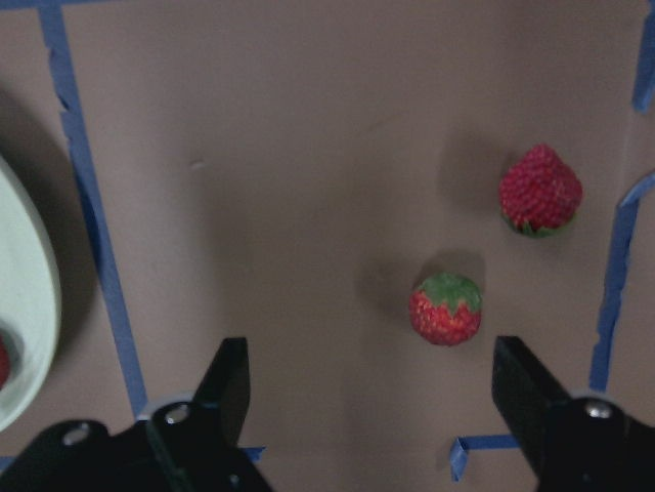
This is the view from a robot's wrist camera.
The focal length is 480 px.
[request] How far must the arm move sideways so the gripper is aligned with the strawberry at (446, 302)? (in inches)
[reply] Right by 1.3 inches
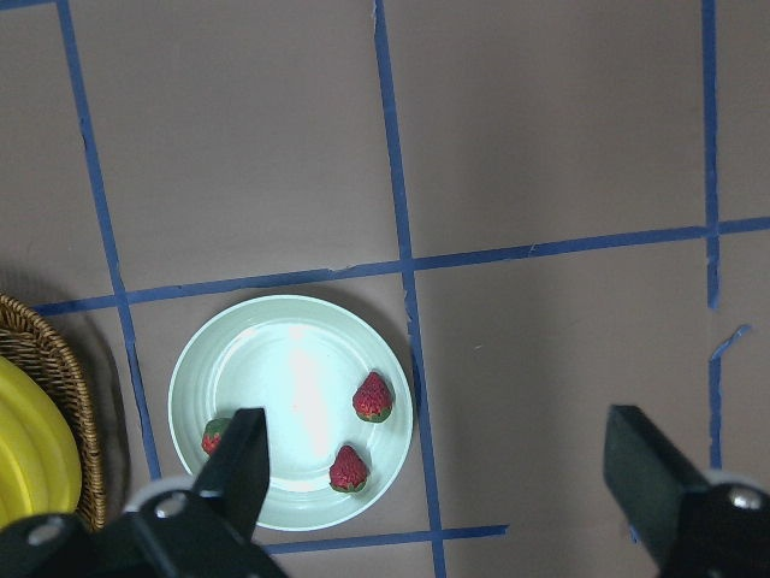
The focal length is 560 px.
[request] How far must the arm move sideways so the gripper is aligned with the strawberry at (349, 472)? (in inches)
[reply] Left by 2.1 inches
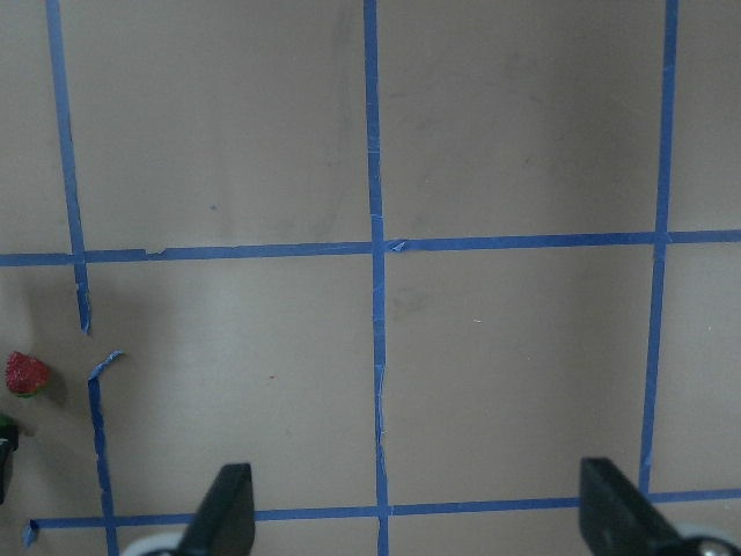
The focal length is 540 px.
[request] How far must the arm move sideways so the gripper is aligned with the strawberry at (27, 375)? (in inches)
[reply] Left by 11.3 inches
